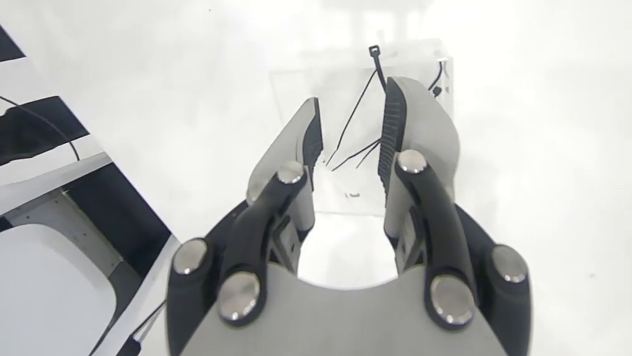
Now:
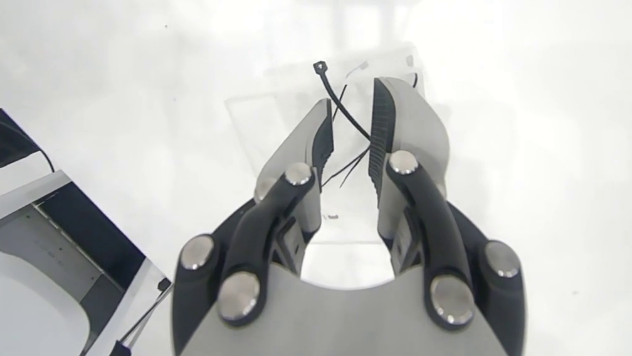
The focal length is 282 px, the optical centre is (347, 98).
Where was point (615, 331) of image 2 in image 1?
[630, 318]
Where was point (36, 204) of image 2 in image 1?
[64, 190]
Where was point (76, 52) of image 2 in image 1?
[127, 36]
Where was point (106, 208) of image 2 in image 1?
[140, 186]
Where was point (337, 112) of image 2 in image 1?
[363, 97]
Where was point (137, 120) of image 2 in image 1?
[176, 100]
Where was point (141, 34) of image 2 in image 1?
[186, 20]
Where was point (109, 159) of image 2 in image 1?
[147, 138]
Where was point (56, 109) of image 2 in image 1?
[103, 90]
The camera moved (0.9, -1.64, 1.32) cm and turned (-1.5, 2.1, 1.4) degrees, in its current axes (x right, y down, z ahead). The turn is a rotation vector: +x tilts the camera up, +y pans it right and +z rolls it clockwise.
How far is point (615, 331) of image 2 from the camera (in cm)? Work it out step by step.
Match in image 1: (630, 318)
Lens distortion: small
Corrected for the turn = (630, 318) rotated by (1.5, -2.1, -1.4) degrees = (610, 293)
Disparity in y = 293 - 331 = -38 px
Pixels from centre = 293 - 98 = 195 px
Depth = (focal length · move down - pixels from centre · move ahead) / disparity = (282 · (-1.64) - 195 · 1.32) / (-38) = (-462.48 - 257.4) / (-38) = -719.88 / (-38) = 18.9 cm
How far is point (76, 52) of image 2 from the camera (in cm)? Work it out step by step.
Match in image 1: (127, 36)
Lens distortion: small
Corrected for the turn = (127, 36) rotated by (1.5, -2.1, -1.4) degrees = (107, 32)
Disparity in x = 107 - 76 = 31 px
Pixels from centre = 107 - 347 = -240 px
Depth = (focal length · move right - pixels from centre · move ahead) / disparity = (282 · 0.9 - (-240) · 1.32) / 31 = (253.8 - (-316.8)) / 31 = 570.6 / 31 = 18.4 cm
